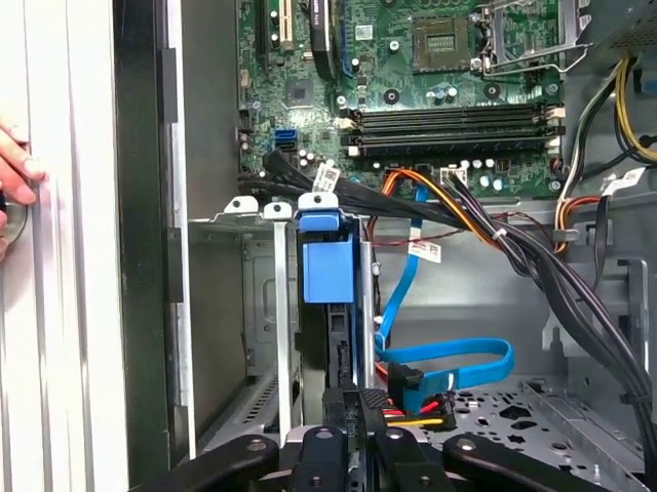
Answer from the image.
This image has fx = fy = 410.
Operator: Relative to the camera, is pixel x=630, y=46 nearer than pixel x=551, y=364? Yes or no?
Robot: yes
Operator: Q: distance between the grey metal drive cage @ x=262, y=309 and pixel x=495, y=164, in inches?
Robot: about 8.4 inches
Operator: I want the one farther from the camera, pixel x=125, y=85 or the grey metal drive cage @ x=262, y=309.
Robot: the grey metal drive cage @ x=262, y=309
